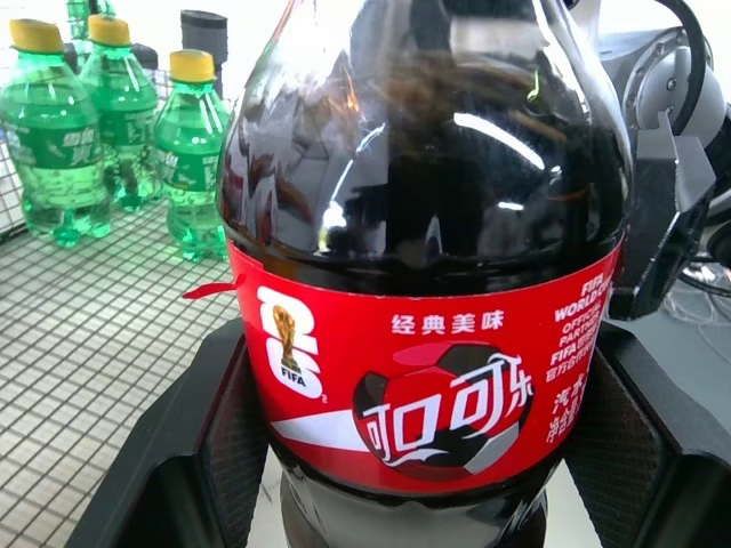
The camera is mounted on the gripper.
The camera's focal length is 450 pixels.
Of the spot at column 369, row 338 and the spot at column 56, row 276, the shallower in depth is the spot at column 369, row 338.
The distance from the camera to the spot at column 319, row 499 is 7.2 centimeters.
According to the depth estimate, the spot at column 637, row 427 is 6.2 centimeters from the camera.
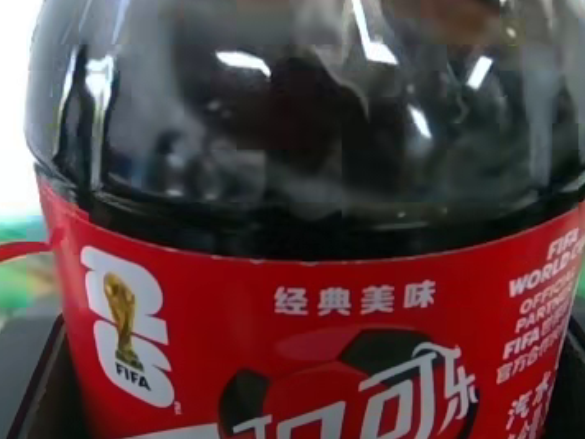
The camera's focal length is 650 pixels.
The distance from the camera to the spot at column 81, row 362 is 6.4 centimeters.
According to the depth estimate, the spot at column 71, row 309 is 6.2 centimeters from the camera.
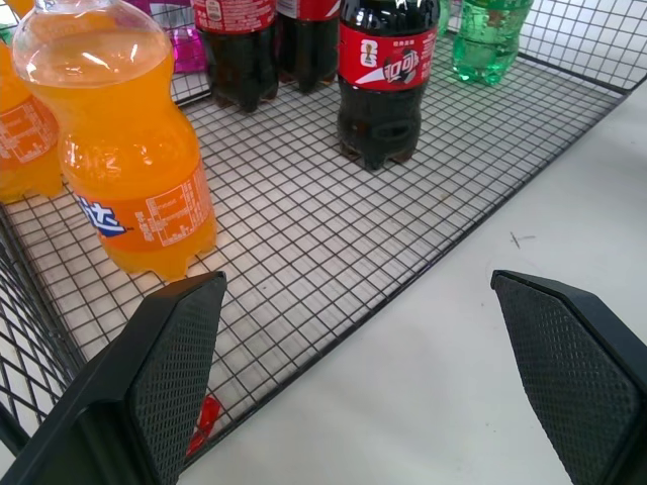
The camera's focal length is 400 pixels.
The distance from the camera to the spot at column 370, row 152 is 28.0 centimeters.
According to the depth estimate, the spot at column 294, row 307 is 22.2 centimeters from the camera.
